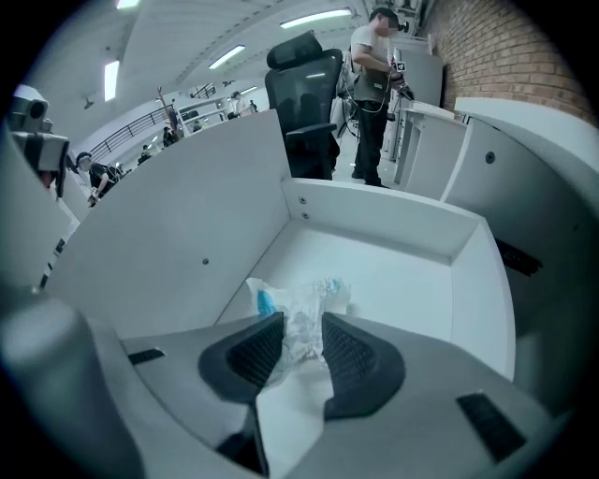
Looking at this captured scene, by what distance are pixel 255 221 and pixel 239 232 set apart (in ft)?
0.098

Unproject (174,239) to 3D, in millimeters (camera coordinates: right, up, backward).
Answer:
(-115, 4, -101)

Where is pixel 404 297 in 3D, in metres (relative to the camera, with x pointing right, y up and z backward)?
(0.130, -0.069, -0.151)

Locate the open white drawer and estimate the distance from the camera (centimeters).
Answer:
[412,282], 15.9 centimeters

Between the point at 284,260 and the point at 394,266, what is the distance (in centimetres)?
16.3

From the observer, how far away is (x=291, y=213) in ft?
0.833

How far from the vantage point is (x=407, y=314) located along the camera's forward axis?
0.137 meters

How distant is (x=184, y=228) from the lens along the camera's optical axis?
108 mm

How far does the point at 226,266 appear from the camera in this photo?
0.162 metres

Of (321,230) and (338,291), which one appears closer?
(338,291)

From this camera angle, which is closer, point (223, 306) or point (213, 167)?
point (213, 167)

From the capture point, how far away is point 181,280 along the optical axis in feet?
0.370

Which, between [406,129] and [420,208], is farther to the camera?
[406,129]

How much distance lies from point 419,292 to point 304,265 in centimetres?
16.4

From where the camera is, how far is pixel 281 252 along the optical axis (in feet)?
0.739

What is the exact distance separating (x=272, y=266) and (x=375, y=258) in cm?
15.4

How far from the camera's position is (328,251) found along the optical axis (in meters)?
0.213

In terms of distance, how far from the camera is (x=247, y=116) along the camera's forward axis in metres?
0.122
